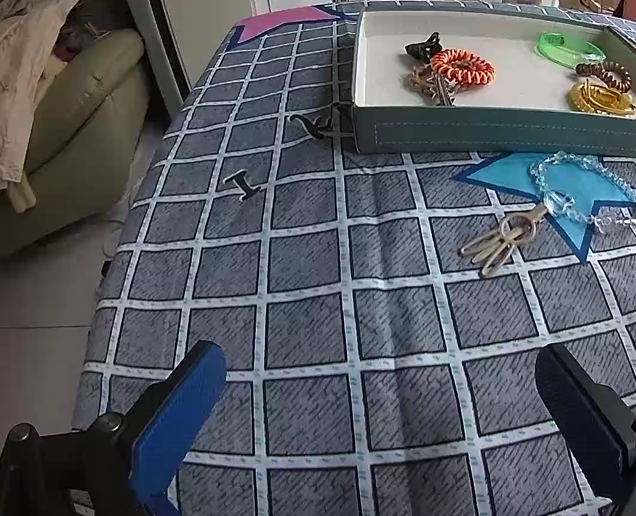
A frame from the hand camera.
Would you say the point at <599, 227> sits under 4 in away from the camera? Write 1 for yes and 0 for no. 0
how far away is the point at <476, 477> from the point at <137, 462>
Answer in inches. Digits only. 4.5
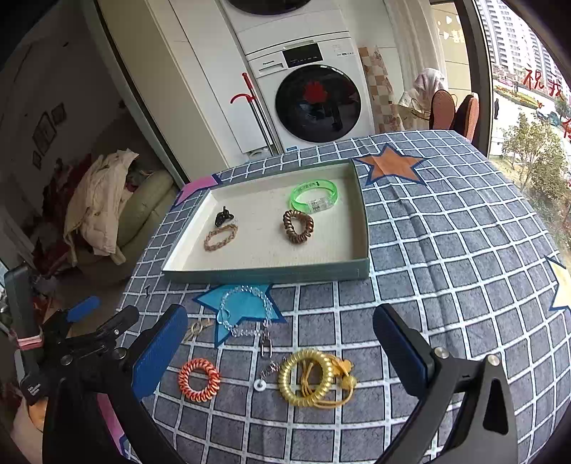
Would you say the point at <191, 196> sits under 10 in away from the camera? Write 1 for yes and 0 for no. 0
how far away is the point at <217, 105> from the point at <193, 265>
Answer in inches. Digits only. 46.4
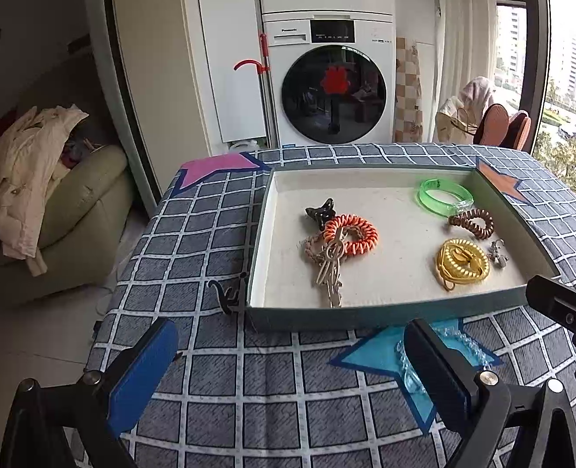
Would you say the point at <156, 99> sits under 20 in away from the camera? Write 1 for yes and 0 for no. 0
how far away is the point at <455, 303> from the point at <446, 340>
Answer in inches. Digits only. 1.2
